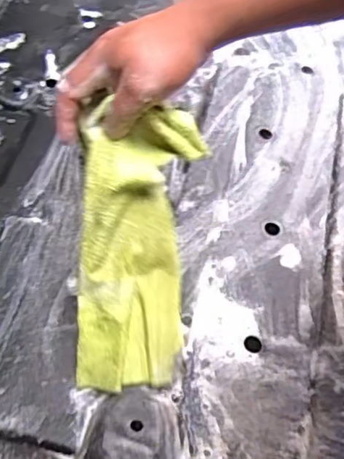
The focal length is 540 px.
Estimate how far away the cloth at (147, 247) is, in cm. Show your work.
Edge pixels: (110, 94), (105, 391)
True size ≈ 27.6 cm
Size in pixels = √((110 - 105)² + (391 - 94)²) = 297 px
Depth = focal length · true size / size in pixels = 540 · 27.6 / 297 = 50.2 cm
